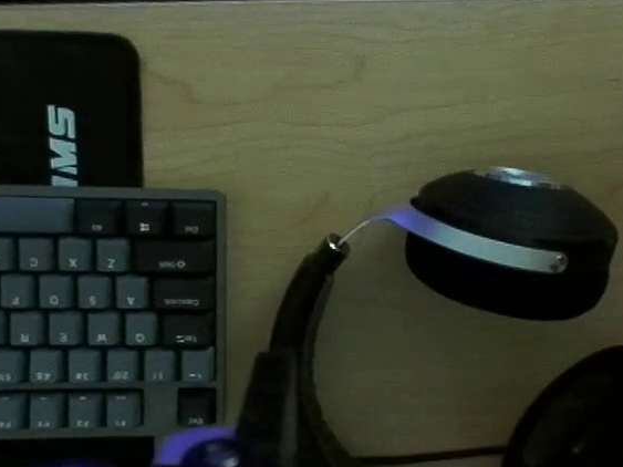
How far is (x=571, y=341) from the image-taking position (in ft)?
1.552

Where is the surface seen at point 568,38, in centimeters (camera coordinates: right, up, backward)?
(14.5, 11.0, -45.9)

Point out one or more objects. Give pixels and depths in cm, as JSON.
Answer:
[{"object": "headband", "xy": [296, 305], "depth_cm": 42.8}]

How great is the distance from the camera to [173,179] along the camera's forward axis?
0.454m

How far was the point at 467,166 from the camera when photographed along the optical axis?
0.462m

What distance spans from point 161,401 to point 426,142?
20.5 cm

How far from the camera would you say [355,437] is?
1.539 ft

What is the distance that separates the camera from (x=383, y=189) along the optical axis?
0.460 metres

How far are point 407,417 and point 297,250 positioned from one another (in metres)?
0.118

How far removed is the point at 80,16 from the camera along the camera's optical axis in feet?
1.473

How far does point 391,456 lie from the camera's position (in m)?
0.471

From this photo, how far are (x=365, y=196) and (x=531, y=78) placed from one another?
116 mm

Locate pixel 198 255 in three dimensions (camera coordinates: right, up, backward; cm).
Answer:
(-5.9, -1.2, -43.4)

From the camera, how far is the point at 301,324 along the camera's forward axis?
0.426m

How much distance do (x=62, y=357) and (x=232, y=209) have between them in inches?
4.70
